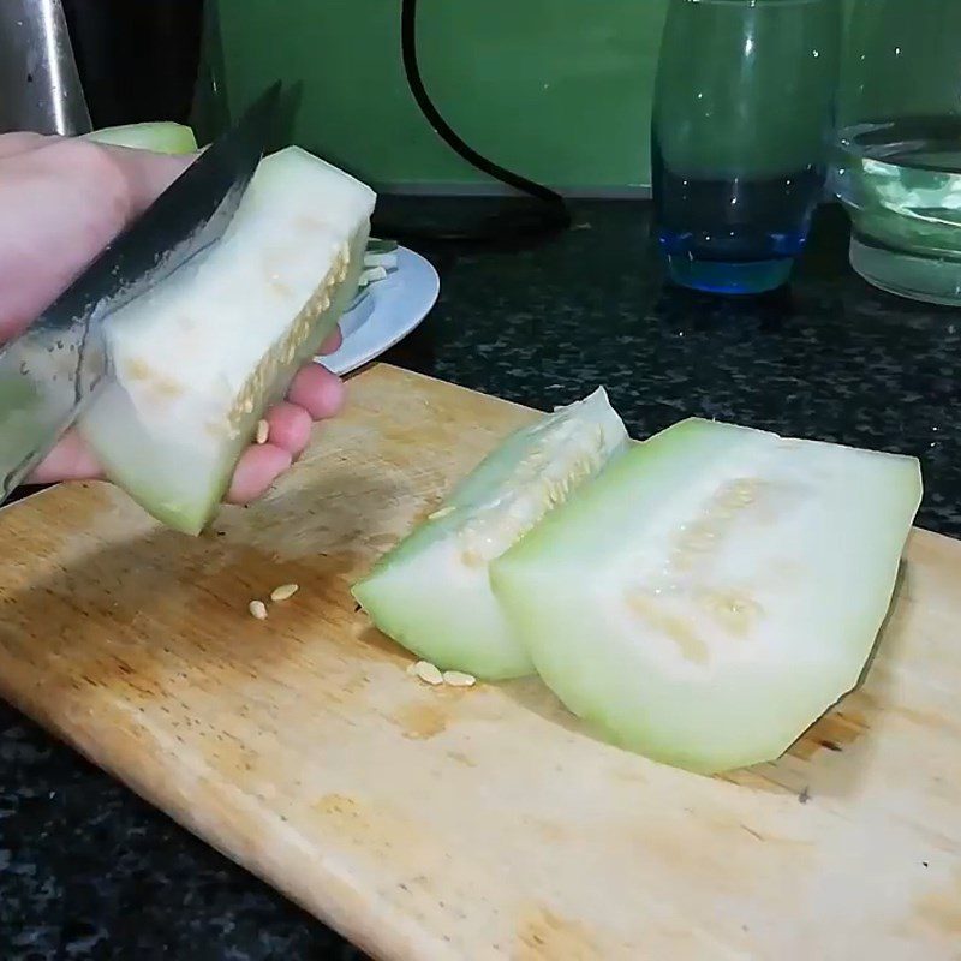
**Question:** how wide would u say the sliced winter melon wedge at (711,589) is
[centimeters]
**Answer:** Approx. 11.8 cm

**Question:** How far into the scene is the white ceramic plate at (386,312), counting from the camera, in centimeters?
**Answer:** Approx. 80.5 cm

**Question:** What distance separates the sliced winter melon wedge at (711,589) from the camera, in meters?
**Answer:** Approx. 0.546 m

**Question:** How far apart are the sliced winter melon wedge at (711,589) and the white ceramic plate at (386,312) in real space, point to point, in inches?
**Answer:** Approx. 11.7 in

